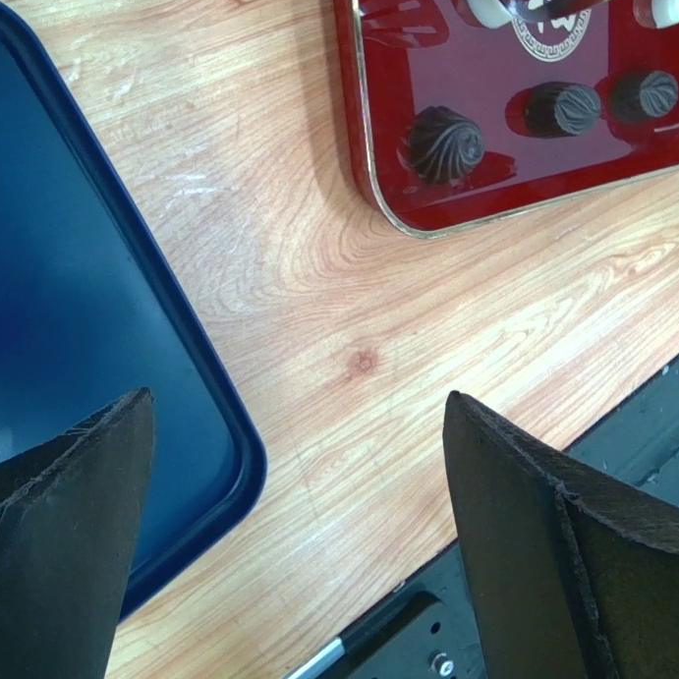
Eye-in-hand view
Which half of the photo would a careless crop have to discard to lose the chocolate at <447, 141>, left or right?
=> right
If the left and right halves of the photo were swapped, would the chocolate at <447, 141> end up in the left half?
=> yes
